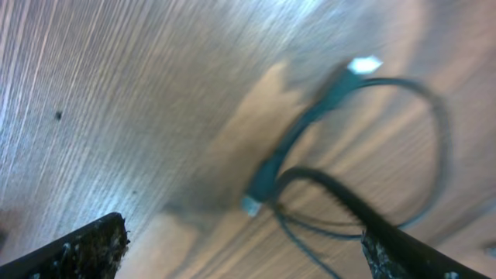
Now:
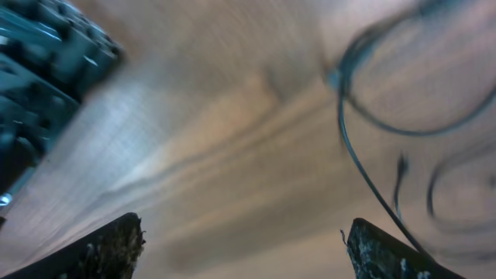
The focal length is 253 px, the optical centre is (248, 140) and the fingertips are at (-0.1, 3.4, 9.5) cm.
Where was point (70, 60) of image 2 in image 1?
out of view
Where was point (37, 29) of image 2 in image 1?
out of view
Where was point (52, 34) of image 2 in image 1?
out of view
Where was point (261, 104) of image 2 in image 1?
[184, 239]
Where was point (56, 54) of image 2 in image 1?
out of view
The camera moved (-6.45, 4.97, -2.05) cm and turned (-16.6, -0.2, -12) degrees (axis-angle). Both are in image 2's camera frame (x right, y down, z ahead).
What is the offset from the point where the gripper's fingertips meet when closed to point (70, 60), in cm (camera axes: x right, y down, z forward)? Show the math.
Match in image 1: out of view, so can't triangulate
Estimated depth ≈ 18.2 cm
Right of the camera ≈ -13.0 cm
Down from the camera ≈ -5.9 cm
From the fingertips = (right, down, depth) - fingertips = (-13.0, -5.9, 18.2) - (-0.1, 3.4, 9.5) = (-12.9, -9.3, 8.7) cm
Between the fingers? no
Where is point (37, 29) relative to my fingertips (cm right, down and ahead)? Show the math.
Match in image 1: out of view, so can't triangulate
Estimated depth ≈ 16.4 cm
Right of the camera ≈ -13.9 cm
Down from the camera ≈ -7.3 cm
From the fingertips = (right, down, depth) - fingertips = (-13.9, -7.3, 16.4) - (-0.1, 3.4, 9.5) = (-13.8, -10.7, 6.9) cm
Between the fingers? no
